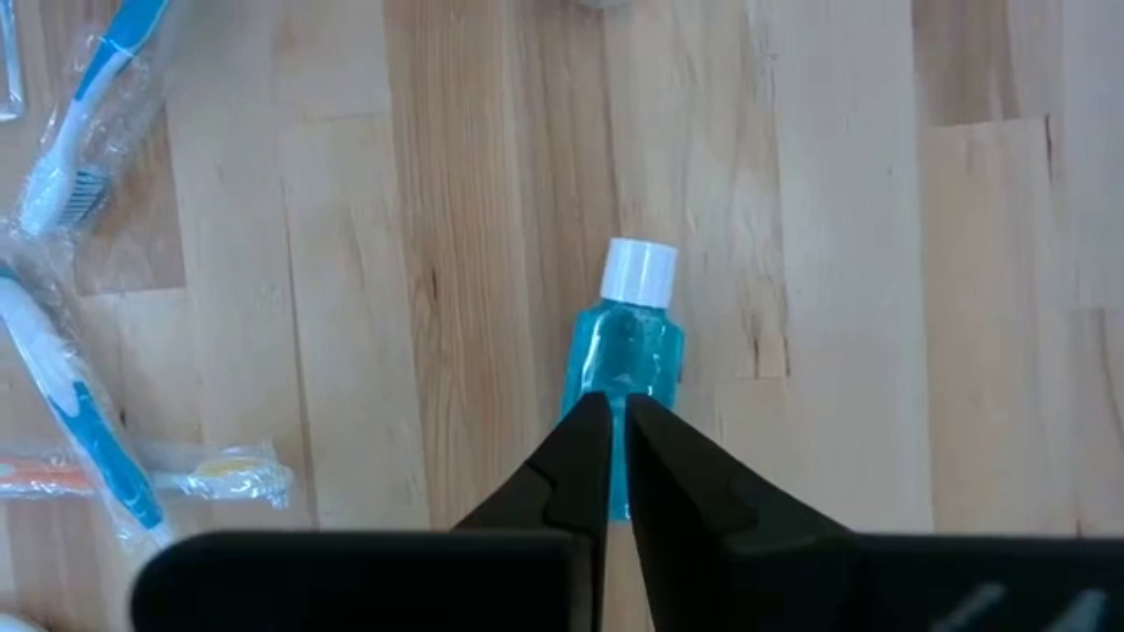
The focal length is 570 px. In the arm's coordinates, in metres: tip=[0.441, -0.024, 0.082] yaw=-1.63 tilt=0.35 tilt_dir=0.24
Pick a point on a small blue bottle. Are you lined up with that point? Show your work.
Small blue bottle: pixel (626, 348)
Spot straight below the gripper: (619, 371)
Error right in the image ≈ 0.002 m
Error up in the image ≈ 0.007 m
Image right, in the arm's axes = (cos(yaw), sin(yaw)) = (cos(-1.63), sin(-1.63)) = (-0.059, -0.998)
Image up, in the arm's axes = (-sin(yaw), cos(yaw)) = (0.998, -0.059)
Move = error right × image right + error up × image up = 0.002 × (-0.059, -0.998) + 0.007 × (0.998, -0.059) = (0.007, -0.002) m
Target = tip + move = (0.441, -0.024) + (0.007, -0.002) = (0.448, -0.026) m
Length of the move = √(0.007² + (-0.002)²) = 0.007 m
Lined up (within 0.02 m)? 0.007 < 0.02, so yes
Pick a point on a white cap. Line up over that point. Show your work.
White cap: pixel (638, 280)
Spot straight below the gripper: (619, 371)
Error right in the image ≈ 0.005 m
Error up in the image ≈ 0.028 m
Image right, in the arm's axes = (cos(yaw), sin(yaw)) = (cos(-1.63), sin(-1.63)) = (-0.059, -0.998)
Image up, in the arm's axes = (-sin(yaw), cos(yaw)) = (0.998, -0.059)
Move = error right × image right + error up × image up = 0.005 × (-0.059, -0.998) + 0.028 × (0.998, -0.059) = (0.028, -0.007) m
Target = tip + move = (0.441, -0.024) + (0.028, -0.007) = (0.469, -0.031) m
Length of the move = √(0.028² + (-0.007)²) = 0.029 m
Lined up to begin with (within 0.02 m)? 0.029 ≥ 0.02, so no
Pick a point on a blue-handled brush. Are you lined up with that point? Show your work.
Blue-handled brush: pixel (64, 193)
Spot straight below the gripper: (619, 371)
Error right in the image ≈ -0.198 m
Error up in the image ≈ 0.061 m
Image right, in the arm's axes = (cos(yaw), sin(yaw)) = (cos(-1.63), sin(-1.63)) = (-0.059, -0.998)
Image up, in the arm's axes = (-sin(yaw), cos(yaw)) = (0.998, -0.059)
Move = error right × image right + error up × image up = -0.198 × (-0.059, -0.998) + 0.061 × (0.998, -0.059) = (0.073, 0.194) m
Target = tip + move = (0.441, -0.024) + (0.073, 0.194) = (0.514, 0.170) m
Length of the move = √(0.073² + 0.194²) = 0.207 m
Lined up (within 0.02 m)? 0.207 ≥ 0.02, so no
